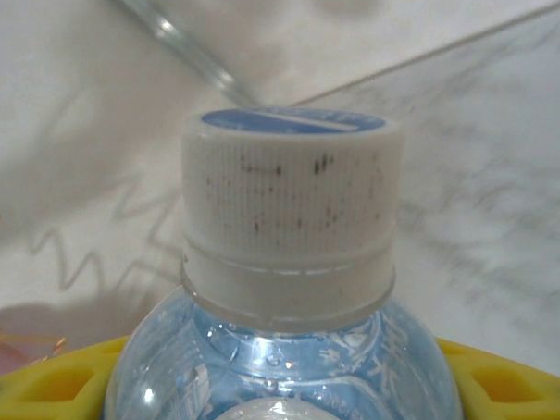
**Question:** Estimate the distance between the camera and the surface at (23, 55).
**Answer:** 55.7 cm

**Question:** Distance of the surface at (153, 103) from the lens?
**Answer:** 67.2 cm

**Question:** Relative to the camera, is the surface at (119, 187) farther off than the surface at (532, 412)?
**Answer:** yes

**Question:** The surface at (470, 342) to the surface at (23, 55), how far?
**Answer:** 69.6 cm

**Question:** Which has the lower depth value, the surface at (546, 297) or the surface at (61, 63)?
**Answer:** the surface at (546, 297)

